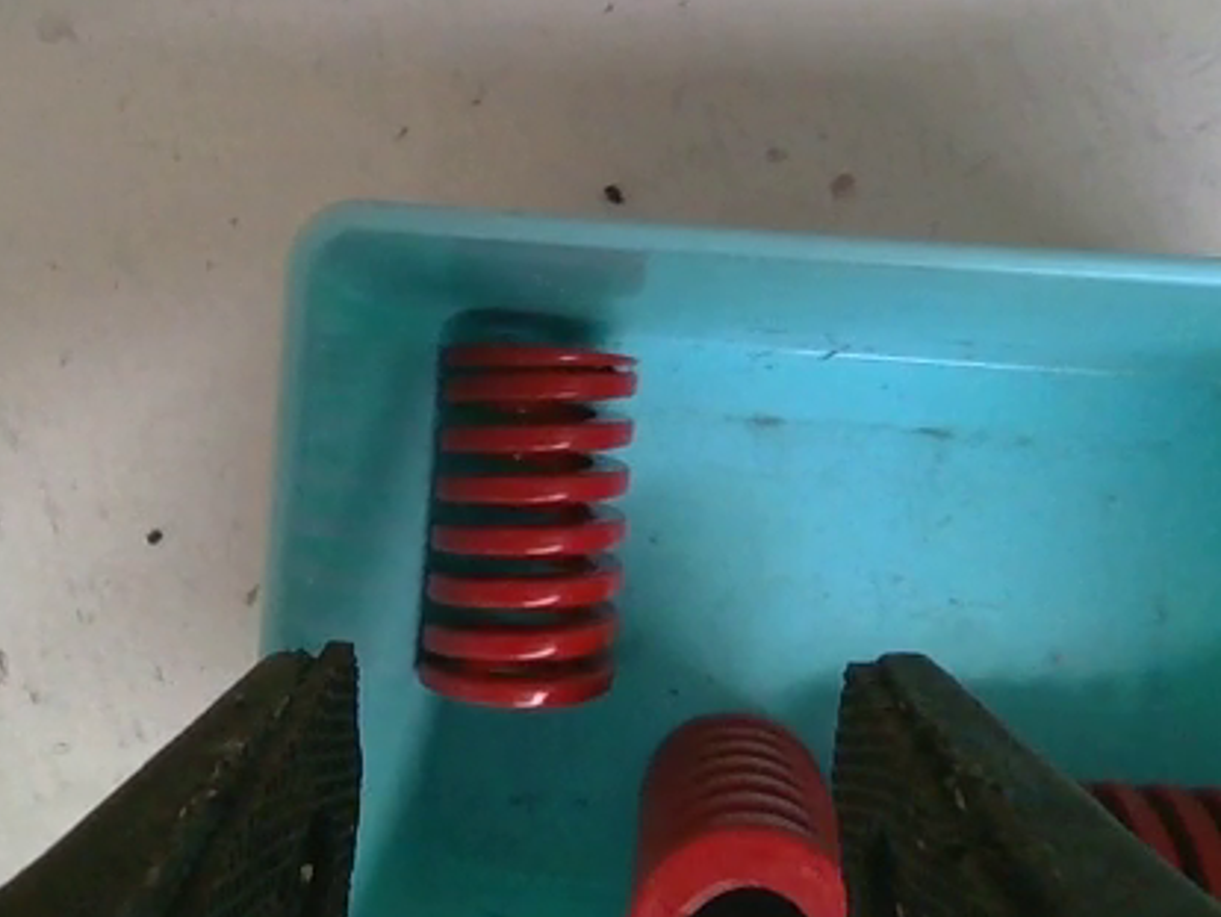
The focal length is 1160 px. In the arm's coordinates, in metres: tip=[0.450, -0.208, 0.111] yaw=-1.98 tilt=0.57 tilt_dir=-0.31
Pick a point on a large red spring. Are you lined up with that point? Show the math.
Large red spring: pixel (520, 567)
Where the gripper would land: (655, 591)
Offset right in the image ≈ -0.018 m
Offset up in the image ≈ 0.006 m
Image right, in the arm's axes = (cos(yaw), sin(yaw)) = (cos(-1.98), sin(-1.98)) = (-0.398, -0.917)
Image up, in the arm's axes = (-sin(yaw), cos(yaw)) = (0.917, -0.398)
Move = offset right * image right + offset up * image up = -0.018 * (-0.398, -0.917) + 0.006 * (0.917, -0.398) = (0.013, 0.014) m
Target = tip + move = (0.450, -0.208) + (0.013, 0.014) = (0.463, -0.194) m
Distance to move = sqrt(0.013^2 + 0.014^2) = 0.019 m
Lined up (within 0.02 m)? 0.019 < 0.02, so yes
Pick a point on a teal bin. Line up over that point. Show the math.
Teal bin: pixel (1195, 508)
Where the gripper would land: (655, 591)
Offset right in the image ≈ 0.086 m
Offset up in the image ≈ 0.012 m
Image right, in the arm's axes = (cos(yaw), sin(yaw)) = (cos(-1.98), sin(-1.98)) = (-0.398, -0.917)
Image up, in the arm's axes = (-sin(yaw), cos(yaw)) = (0.917, -0.398)
Move = offset right * image right + offset up * image up = 0.086 * (-0.398, -0.917) + 0.012 * (0.917, -0.398) = (-0.023, -0.084) m
Target = tip + move = (0.450, -0.208) + (-0.023, -0.084) = (0.427, -0.292) m
Distance to move = sqrt((-0.023)^2 + (-0.084)^2) = 0.087 m
Lined up before the move (within 0.02 m)? 0.087 >= 0.02, so no
